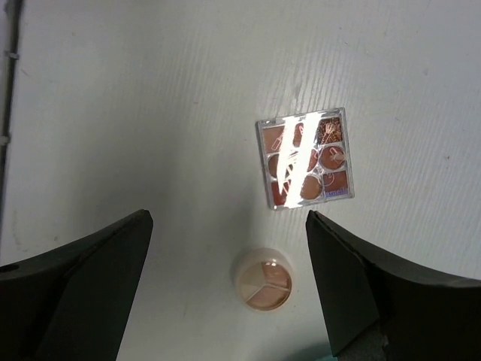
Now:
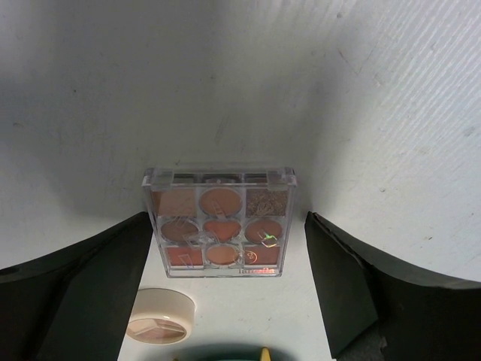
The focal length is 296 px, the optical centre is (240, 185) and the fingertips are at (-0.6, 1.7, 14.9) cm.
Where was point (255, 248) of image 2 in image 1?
[330, 173]
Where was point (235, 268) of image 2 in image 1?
[320, 199]
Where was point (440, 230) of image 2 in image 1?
[453, 148]
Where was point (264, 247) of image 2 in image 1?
[336, 172]
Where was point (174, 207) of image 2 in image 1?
[276, 141]
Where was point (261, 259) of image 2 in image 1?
[336, 183]
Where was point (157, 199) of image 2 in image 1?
[265, 136]
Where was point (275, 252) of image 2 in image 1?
[344, 176]
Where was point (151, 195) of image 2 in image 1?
[261, 134]
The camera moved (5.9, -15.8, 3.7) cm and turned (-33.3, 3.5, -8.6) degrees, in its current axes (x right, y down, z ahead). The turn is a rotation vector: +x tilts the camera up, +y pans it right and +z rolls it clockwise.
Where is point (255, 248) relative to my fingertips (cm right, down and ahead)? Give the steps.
In image 1: (330, 173)
Lens distortion: small
Without the rotation = (330, 173) rotated by (33.3, -3.5, 8.6) degrees = (342, -7)
Shift in y = -7 − 248 = -255 px
Pixels from centre = -7 − 185 = -192 px
Depth = (focal length × move down − pixels from centre × move ahead) ÷ shift = (296 × (-15.8) − (-192) × 3.7) ÷ (-255) = (-4676.8 − (-710.4)) ÷ (-255) = -3966.4 ÷ (-255) = 15.6 cm
Right of the camera = (x − centre x) × depth ÷ focal length = (255 − 240) × 15.6 ÷ 296 = 0.8 cm
Down from the camera = (y − centre y) × depth ÷ focal length = (248 − 185) × 15.6 ÷ 296 = 3.3 cm
Offset = (right, down, depth) − fingertips = (0.8, 3.3, 15.6) − (-0.6, 1.7, 14.9) = (1.4, 1.6, 0.7) cm
Between the fingers? maybe
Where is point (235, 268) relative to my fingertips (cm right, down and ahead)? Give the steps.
In image 1: (320, 199)
Lens distortion: small
Without the rotation = (320, 199) rotated by (33.3, -3.5, 8.6) degrees = (321, 25)
Shift in y = 25 − 268 = -243 px
Pixels from centre = 25 − 185 = -160 px
Depth = (focal length × move down − pixels from centre × move ahead) ÷ shift = (296 × (-15.8) − (-160) × 3.7) ÷ (-243) = (-4676.8 − (-592)) ÷ (-243) = -4084.8 ÷ (-243) = 16.8 cm
Right of the camera = (x − centre x) × depth ÷ focal length = (235 − 240) × 16.8 ÷ 296 = -0.3 cm
Down from the camera = (y − centre y) × depth ÷ focal length = (268 − 185) × 16.8 ÷ 296 = 4.7 cm
Offset = (right, down, depth) − fingertips = (-0.3, 4.7, 16.8) − (-0.6, 1.7, 14.9) = (0.3, 3.0, 1.9) cm
Between the fingers? no
